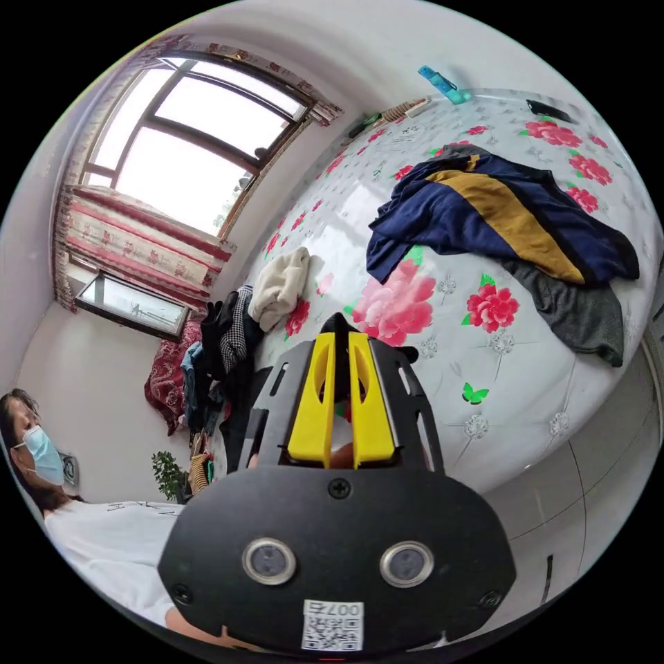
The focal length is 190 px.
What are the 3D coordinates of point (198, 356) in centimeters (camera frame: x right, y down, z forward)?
(-76.1, 10.0, 93.7)

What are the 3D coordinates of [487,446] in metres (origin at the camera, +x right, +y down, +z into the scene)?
(0.213, 0.149, 0.194)

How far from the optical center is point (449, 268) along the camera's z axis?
1.058 feet

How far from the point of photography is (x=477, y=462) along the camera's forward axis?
0.194 metres

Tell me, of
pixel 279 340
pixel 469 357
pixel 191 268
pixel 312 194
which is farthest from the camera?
pixel 191 268

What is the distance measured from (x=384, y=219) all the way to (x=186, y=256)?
1.947 meters

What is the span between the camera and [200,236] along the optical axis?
4.712 ft

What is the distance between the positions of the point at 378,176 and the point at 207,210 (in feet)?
5.811

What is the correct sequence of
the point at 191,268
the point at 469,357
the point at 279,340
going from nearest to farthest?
1. the point at 469,357
2. the point at 279,340
3. the point at 191,268

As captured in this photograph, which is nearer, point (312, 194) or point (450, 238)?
point (450, 238)

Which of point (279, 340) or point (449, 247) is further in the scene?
point (279, 340)

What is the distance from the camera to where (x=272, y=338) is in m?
0.819

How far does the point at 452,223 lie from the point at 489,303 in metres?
0.168

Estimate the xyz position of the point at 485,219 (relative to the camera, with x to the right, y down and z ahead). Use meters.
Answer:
(0.274, -0.214, 0.245)

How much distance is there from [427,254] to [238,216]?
5.965 feet

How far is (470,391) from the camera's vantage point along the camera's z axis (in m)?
0.241

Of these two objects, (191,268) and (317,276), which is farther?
(191,268)

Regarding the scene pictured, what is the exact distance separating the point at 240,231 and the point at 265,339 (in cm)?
139.5

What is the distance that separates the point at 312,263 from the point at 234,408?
77.8 cm

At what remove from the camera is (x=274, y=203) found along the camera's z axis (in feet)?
4.920

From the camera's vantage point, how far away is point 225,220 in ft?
5.118

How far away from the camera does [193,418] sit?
1.134m

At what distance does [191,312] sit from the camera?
81.71 inches
